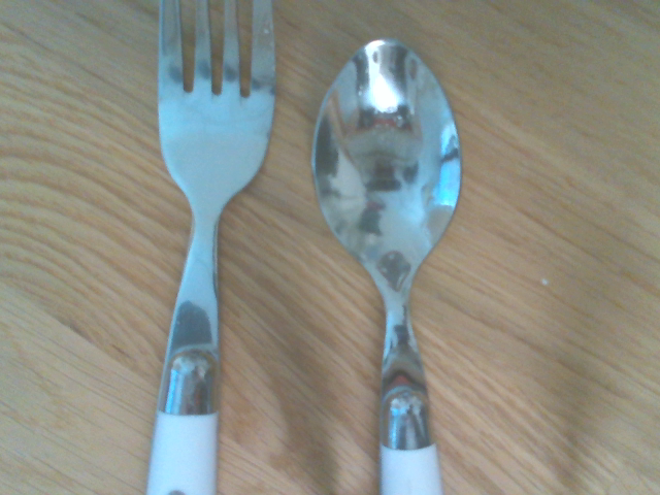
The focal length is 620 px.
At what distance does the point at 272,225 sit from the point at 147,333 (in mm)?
40

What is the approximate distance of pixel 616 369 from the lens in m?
0.154

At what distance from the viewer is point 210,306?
147 mm

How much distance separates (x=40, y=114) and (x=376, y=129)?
0.080m

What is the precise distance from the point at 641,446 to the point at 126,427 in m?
0.125

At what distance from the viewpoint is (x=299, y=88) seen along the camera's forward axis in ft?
0.499

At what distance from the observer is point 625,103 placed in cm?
15.4

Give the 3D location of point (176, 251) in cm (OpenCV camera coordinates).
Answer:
(-3.7, 0.2, 15.1)

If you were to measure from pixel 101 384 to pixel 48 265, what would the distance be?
0.102 feet

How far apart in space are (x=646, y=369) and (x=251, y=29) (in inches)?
4.98

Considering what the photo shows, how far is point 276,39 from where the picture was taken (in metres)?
0.152

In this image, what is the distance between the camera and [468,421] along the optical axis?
0.153m

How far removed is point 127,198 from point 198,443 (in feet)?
0.196

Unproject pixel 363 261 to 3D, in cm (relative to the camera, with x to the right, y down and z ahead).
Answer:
(0.8, 0.5, 14.8)

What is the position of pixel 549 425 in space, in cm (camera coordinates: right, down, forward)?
(5.3, 4.5, 15.4)

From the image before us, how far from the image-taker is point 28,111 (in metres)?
0.150

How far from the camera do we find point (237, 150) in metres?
0.149

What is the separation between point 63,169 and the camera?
0.151 metres
